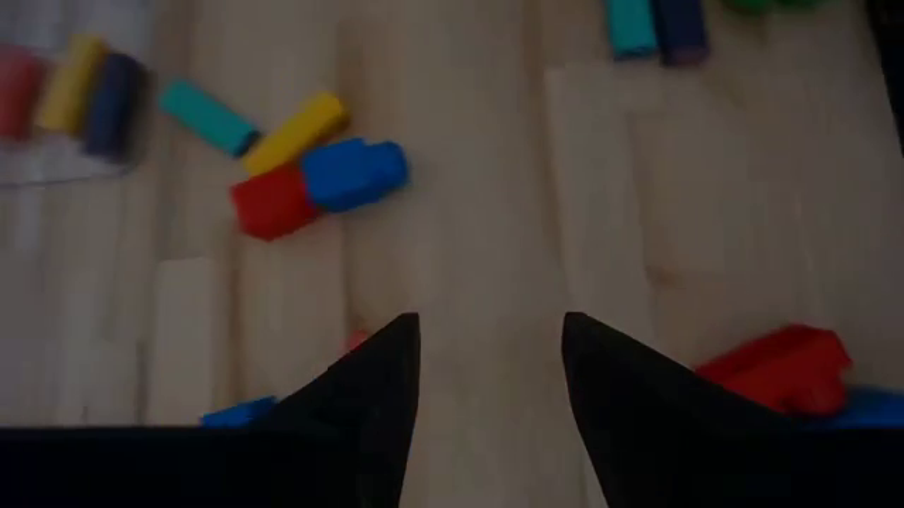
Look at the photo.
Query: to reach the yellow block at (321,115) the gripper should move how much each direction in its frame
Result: 9.8 cm left; 4.2 cm up; 21.4 cm forward
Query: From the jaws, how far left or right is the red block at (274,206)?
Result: 11.9 cm left
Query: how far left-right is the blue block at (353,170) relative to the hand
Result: 7.1 cm left
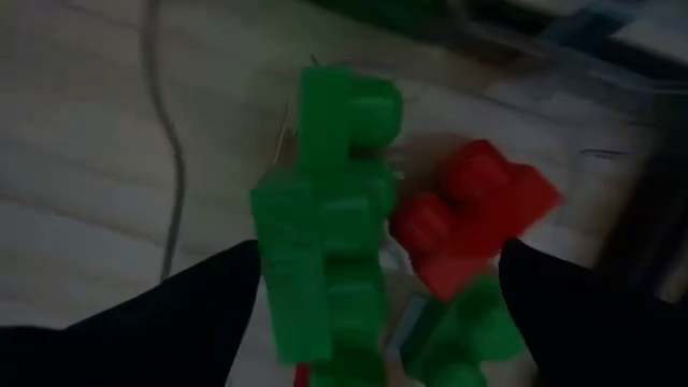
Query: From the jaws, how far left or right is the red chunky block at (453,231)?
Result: 3.1 cm right
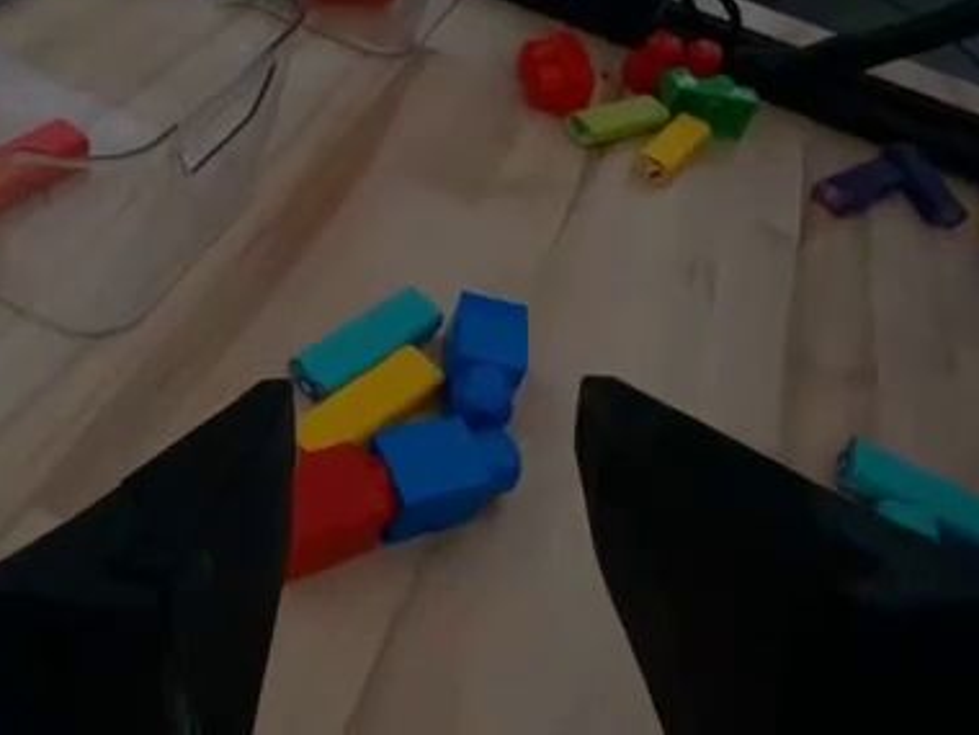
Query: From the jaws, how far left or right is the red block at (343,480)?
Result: 2.0 cm left
